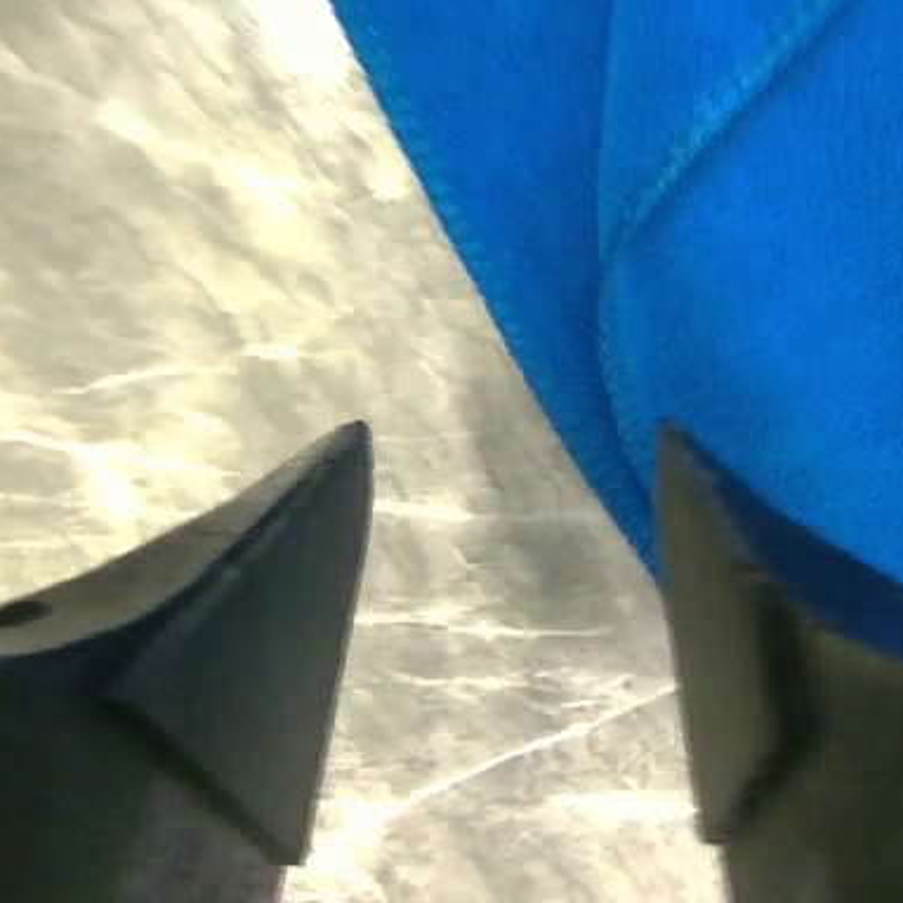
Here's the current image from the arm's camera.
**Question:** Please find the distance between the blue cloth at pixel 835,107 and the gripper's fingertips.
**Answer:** The gap is 8.1 centimeters.

